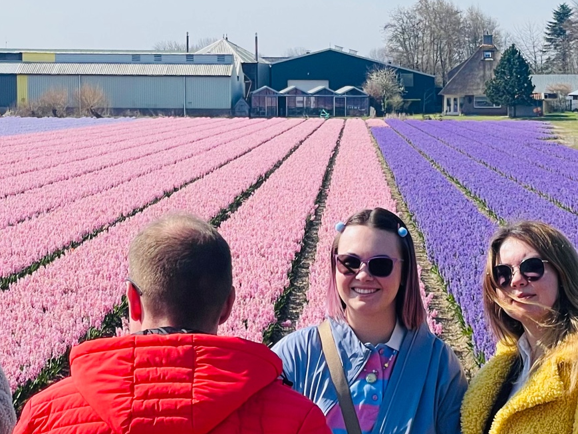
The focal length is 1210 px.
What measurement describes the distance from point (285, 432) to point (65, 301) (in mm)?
8164

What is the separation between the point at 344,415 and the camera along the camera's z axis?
121 inches

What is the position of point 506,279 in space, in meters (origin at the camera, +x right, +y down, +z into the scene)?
(0.58, 0.17, 3.17)

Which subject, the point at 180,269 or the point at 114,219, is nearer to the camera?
the point at 180,269

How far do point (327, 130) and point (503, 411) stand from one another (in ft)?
181

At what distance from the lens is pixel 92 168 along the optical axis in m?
28.6

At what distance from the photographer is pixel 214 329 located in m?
2.63

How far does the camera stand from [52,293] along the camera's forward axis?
36.3 ft

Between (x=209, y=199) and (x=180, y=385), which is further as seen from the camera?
(x=209, y=199)

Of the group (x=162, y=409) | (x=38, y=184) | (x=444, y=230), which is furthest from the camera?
(x=38, y=184)

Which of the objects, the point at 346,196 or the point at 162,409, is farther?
the point at 346,196

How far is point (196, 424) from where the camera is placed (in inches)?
95.0

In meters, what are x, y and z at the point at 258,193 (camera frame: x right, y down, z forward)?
(-0.56, -0.43, 22.41)

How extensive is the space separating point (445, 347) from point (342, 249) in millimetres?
401

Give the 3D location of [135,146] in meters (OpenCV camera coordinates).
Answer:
(-4.78, -2.18, 38.41)

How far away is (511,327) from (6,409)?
1561 mm

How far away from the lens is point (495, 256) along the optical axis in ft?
10.6

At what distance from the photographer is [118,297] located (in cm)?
1073

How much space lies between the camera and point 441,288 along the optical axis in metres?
12.5

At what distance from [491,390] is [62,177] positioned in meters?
23.2

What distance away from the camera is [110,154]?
33.8 meters

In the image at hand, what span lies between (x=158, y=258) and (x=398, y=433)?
2.90 feet

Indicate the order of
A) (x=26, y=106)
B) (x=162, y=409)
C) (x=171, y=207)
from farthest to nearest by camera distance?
(x=26, y=106) → (x=171, y=207) → (x=162, y=409)
